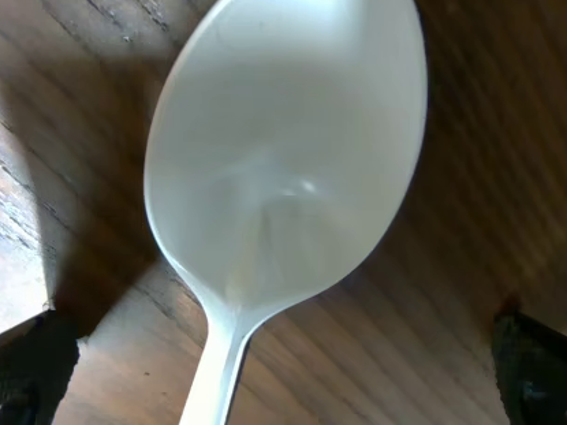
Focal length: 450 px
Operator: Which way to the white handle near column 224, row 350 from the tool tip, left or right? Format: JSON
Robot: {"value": "left"}
